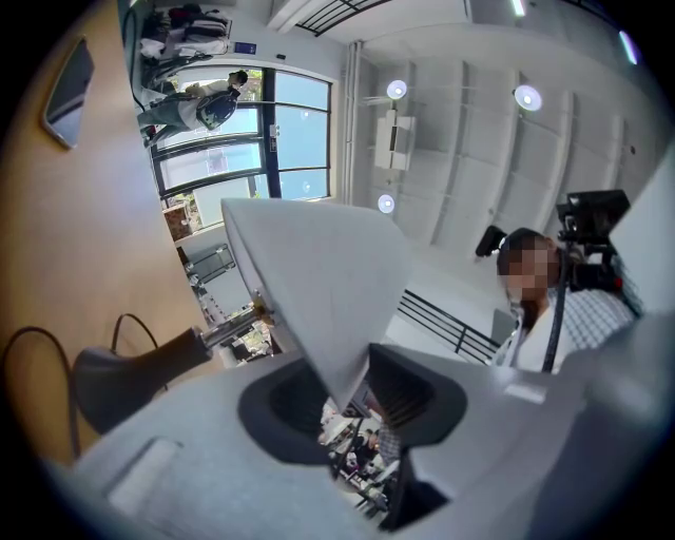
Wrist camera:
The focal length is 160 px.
Which one is closer to the lens, the point at (423, 205) or the point at (270, 132), in this image?
the point at (270, 132)
I want to know how far the point at (335, 137) is from the camera.
~3.5m
The point at (340, 199) vs the point at (291, 166): is the first one farther from the camera?
yes
